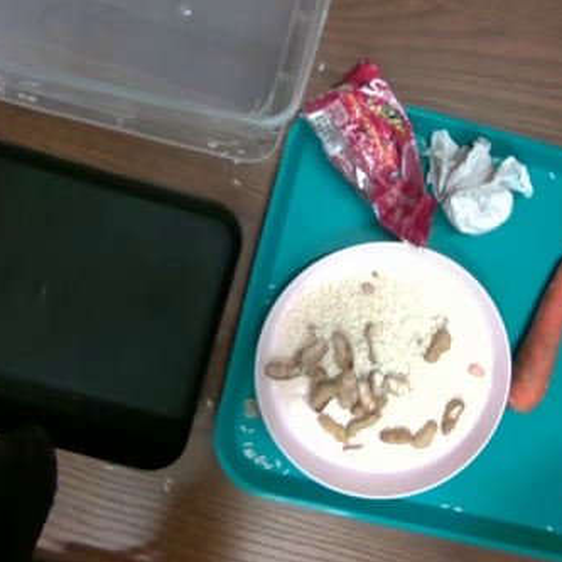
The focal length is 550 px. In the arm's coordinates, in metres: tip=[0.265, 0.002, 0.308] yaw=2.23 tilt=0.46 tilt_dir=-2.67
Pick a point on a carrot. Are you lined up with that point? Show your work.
Carrot: at (535, 363)
Spot straight below the gripper: (275, 308)
Offset right in the picture ≈ 0.188 m
Offset up in the picture ≈ -0.038 m
Picture right, in the arm's axes = (cos(yaw), sin(yaw)) = (cos(2.23), sin(2.23)) = (-0.612, 0.790)
Picture up, in the arm's axes = (-sin(yaw), cos(yaw)) = (-0.790, -0.612)
Move = offset right * picture right + offset up * picture up = 0.188 * (-0.612, 0.790) + (-0.038) * (-0.790, -0.612) = (-0.085, 0.172) m
Goal = tip + move = (0.265, 0.002) + (-0.085, 0.172) = (0.180, 0.174) m
Length of the move = sqrt((-0.085)^2 + 0.172^2) = 0.192 m
Lined up (within 0.02 m)? 0.192 >= 0.02, so no
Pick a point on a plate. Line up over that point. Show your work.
Plate: at (392, 471)
Spot straight below the gripper: (275, 308)
Offset right in the picture ≈ 0.087 m
Offset up in the picture ≈ -0.122 m
Picture right, in the arm's axes = (cos(yaw), sin(yaw)) = (cos(2.23), sin(2.23)) = (-0.612, 0.790)
Picture up, in the arm's axes = (-sin(yaw), cos(yaw)) = (-0.790, -0.612)
Move = offset right * picture right + offset up * picture up = 0.087 * (-0.612, 0.790) + (-0.122) * (-0.790, -0.612) = (0.043, 0.143) m
Goal = tip + move = (0.265, 0.002) + (0.043, 0.143) = (0.308, 0.145) m
Length of the move = sqrt(0.043^2 + 0.143^2) = 0.149 m
Lined up before moving (within 0.02 m)? 0.149 >= 0.02, so no
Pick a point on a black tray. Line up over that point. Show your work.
Black tray: at (5, 267)
Spot straight below the gripper: (275, 308)
Offset right in the picture ≈ -0.195 m
Offset up in the picture ≈ 0.026 m
Picture right, in the arm's axes = (cos(yaw), sin(yaw)) = (cos(2.23), sin(2.23)) = (-0.612, 0.790)
Picture up, in the arm's axes = (-sin(yaw), cos(yaw)) = (-0.790, -0.612)
Move = offset right * picture right + offset up * picture up = -0.195 * (-0.612, 0.790) + 0.026 * (-0.790, -0.612) = (0.099, -0.170) m
Goal = tip + move = (0.265, 0.002) + (0.099, -0.170) = (0.364, -0.168) m
Length of the move = sqrt(0.099^2 + (-0.170)^2) = 0.197 m
Lined up before moving (within 0.02 m)? 0.197 >= 0.02, so no
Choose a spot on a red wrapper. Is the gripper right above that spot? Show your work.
Red wrapper: at (358, 122)
Spot straight below the gripper: (275, 308)
Offset right in the picture ≈ 0.055 m
Offset up in the picture ≈ 0.132 m
Picture right, in the arm's axes = (cos(yaw), sin(yaw)) = (cos(2.23), sin(2.23)) = (-0.612, 0.790)
Picture up, in the arm's axes = (-sin(yaw), cos(yaw)) = (-0.790, -0.612)
Move = offset right * picture right + offset up * picture up = 0.055 * (-0.612, 0.790) + 0.132 * (-0.790, -0.612) = (-0.138, -0.037) m
Goal = tip + move = (0.265, 0.002) + (-0.138, -0.037) = (0.127, -0.035) m
Length of the move = sqrt((-0.138)^2 + (-0.037)^2) = 0.143 m
Lined up (within 0.02 m)? 0.143 >= 0.02, so no
